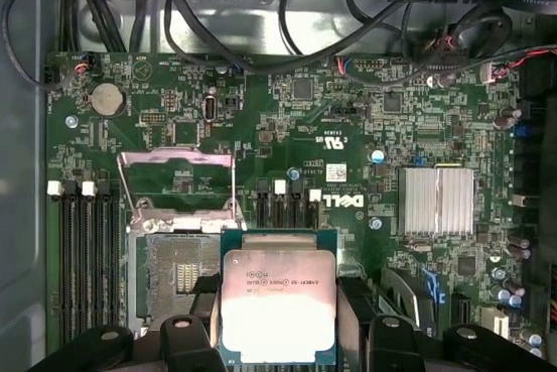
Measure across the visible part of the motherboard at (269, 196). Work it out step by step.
Physical size ≈ 30.2 cm
Endpoints: (48, 203), (511, 189)
Apparent size = √((511 − 48)² + (203 − 189)²) = 463 px
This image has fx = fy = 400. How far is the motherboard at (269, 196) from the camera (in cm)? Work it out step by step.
Depth = focal length × physical size ÷ apparent size = 400 × 30.2 ÷ 463 = 26.1 cm
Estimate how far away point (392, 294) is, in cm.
22.5
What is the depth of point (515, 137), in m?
0.26
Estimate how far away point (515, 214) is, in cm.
26.0
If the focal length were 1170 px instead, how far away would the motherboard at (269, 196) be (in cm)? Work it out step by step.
Depth = focal length × physical size ÷ apparent size = 1170 × 30.2 ÷ 463 = 76.3 cm
